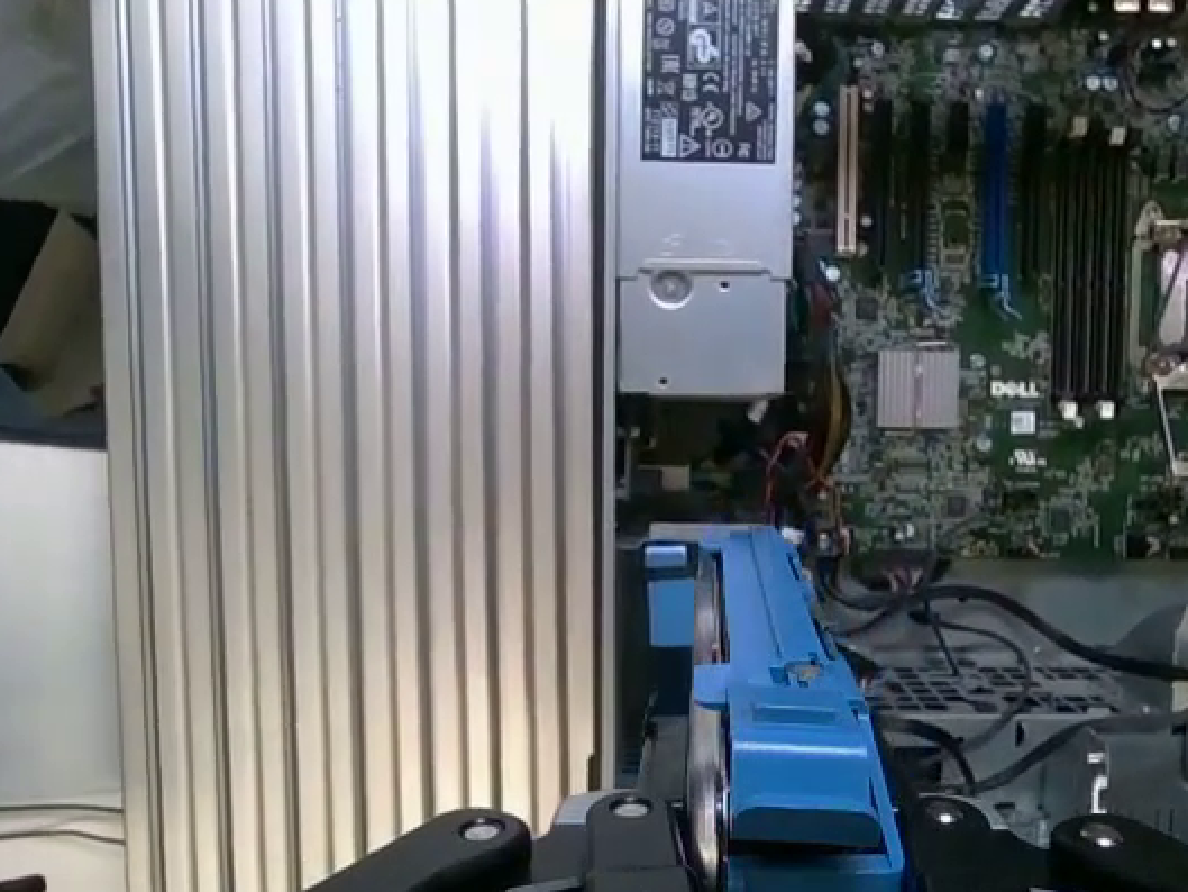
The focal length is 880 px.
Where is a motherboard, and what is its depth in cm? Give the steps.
Location: (1056, 270)
Endpoints: (1085, 30), (1085, 558)
Size in the image = 558 − 30 = 528 px
Actual size ≈ 28.3 cm
Distance from the camera = focal length × actual size / size in the image = 880 × 28.3 / 528 = 47.2 cm
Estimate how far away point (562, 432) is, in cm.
50.1
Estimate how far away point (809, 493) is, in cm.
42.8
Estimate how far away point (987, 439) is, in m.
0.472
